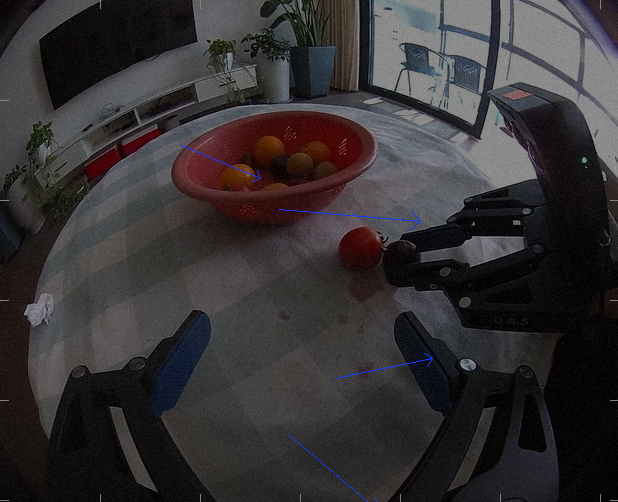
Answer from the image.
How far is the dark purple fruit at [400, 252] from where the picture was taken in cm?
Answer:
Approx. 17.1 centimeters.
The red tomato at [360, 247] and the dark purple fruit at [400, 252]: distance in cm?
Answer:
Approx. 3.2 centimeters.
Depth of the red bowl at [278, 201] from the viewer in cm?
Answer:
Approx. 16.7 centimeters.
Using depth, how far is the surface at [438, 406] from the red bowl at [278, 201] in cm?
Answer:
Approx. 15.5 centimeters.
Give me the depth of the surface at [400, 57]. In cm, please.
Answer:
Approx. 190.2 centimeters.
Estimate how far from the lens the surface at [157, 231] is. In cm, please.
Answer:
Approx. 22.9 centimeters.
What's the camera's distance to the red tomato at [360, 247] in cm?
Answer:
Approx. 18.1 centimeters.
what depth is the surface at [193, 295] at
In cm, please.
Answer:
Approx. 17.8 centimeters.
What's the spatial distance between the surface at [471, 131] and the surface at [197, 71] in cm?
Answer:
Approx. 271.7 centimeters.
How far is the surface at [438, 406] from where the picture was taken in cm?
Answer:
Approx. 6.1 centimeters.
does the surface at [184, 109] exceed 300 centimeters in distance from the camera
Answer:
Nope.
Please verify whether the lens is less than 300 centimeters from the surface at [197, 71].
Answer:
Yep.
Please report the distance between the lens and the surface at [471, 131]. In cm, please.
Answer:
Approx. 167.3 centimeters.
